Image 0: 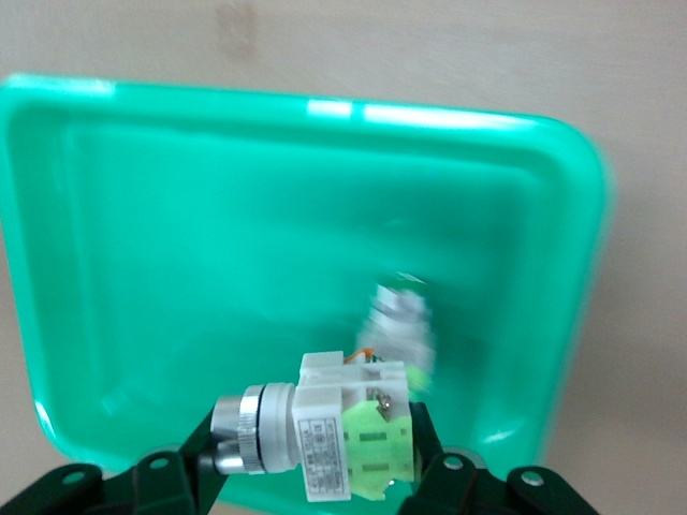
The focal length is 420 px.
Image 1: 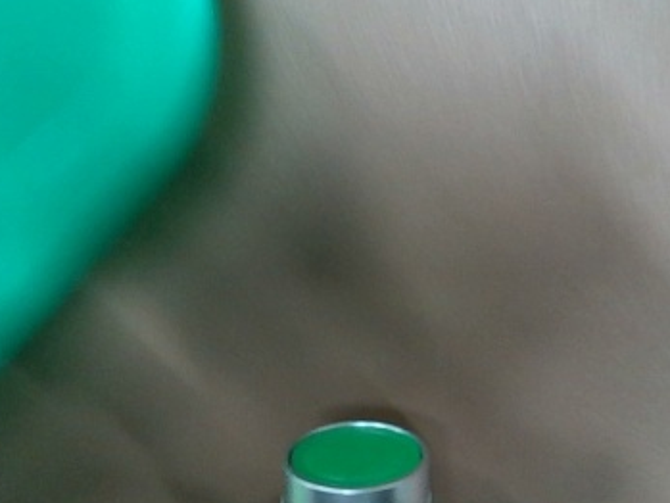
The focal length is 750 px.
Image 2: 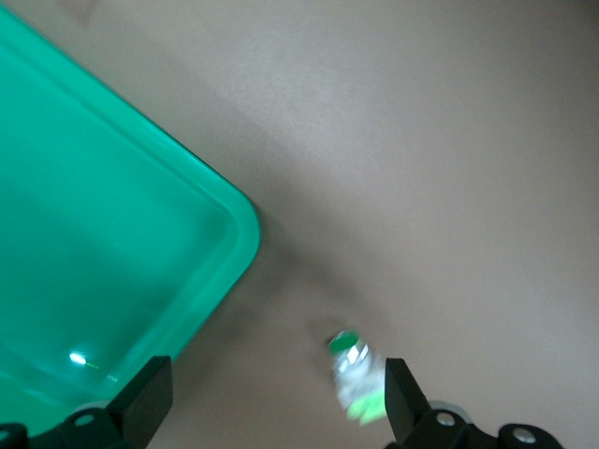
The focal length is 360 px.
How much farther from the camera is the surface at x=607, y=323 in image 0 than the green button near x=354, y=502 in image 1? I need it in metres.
0.100 meters
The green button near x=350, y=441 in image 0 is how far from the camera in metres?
Roughly 0.130 meters
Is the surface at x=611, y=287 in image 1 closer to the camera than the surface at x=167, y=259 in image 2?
Yes
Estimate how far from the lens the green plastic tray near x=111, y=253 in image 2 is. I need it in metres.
Roughly 0.279 meters
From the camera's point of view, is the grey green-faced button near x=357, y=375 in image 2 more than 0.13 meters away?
Yes
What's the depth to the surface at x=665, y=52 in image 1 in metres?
Roughly 0.142 meters
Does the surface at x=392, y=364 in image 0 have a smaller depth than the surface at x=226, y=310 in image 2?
Yes
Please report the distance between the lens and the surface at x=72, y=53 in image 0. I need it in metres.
Roughly 0.243 meters
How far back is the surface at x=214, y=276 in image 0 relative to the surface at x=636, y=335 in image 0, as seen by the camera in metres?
Roughly 0.049 meters
